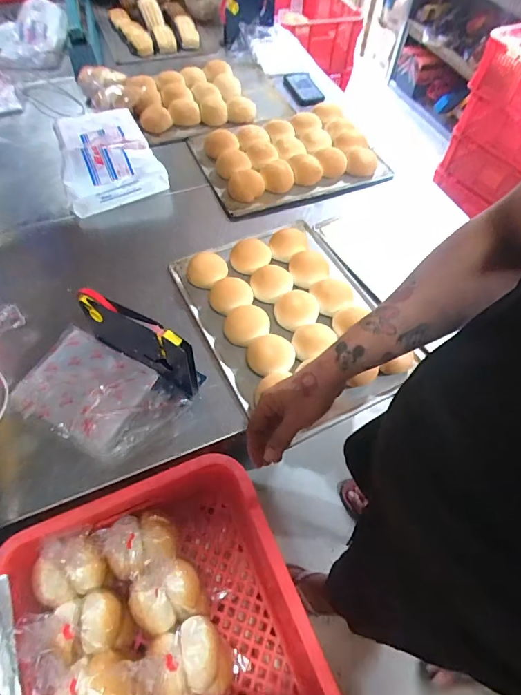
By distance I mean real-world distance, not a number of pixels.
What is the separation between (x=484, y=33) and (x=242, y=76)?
1.413 m

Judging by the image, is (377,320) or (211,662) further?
(211,662)

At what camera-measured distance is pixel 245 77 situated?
132.3 centimetres

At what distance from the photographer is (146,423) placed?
66.0 cm

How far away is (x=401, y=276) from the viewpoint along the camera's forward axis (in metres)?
1.159

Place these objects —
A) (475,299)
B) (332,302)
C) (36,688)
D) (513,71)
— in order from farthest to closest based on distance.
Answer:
(513,71), (332,302), (36,688), (475,299)

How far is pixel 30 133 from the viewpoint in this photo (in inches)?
47.30

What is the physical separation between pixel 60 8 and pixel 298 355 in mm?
1597

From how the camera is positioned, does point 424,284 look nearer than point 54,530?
Yes

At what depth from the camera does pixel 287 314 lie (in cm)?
76.6

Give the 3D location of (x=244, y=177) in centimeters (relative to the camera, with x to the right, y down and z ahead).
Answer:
(-3.9, -40.6, 99.2)

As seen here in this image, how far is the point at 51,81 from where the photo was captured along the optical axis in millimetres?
1286

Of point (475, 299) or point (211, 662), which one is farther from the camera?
point (211, 662)

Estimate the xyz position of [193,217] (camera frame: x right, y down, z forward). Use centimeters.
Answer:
(-15.7, -30.3, 96.8)

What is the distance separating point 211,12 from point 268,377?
67.03 inches

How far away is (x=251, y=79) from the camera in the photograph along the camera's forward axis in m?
1.311

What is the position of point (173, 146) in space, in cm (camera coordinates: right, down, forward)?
(-23.2, -53.2, 110.3)

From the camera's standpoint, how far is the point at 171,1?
1601 millimetres

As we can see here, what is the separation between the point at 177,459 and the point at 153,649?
25.1 centimetres

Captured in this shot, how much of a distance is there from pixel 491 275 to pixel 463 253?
0.036 metres

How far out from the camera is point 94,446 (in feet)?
2.102

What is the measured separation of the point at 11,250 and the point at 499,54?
1.671 m

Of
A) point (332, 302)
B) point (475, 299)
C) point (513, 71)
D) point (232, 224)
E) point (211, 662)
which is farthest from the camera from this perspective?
point (513, 71)
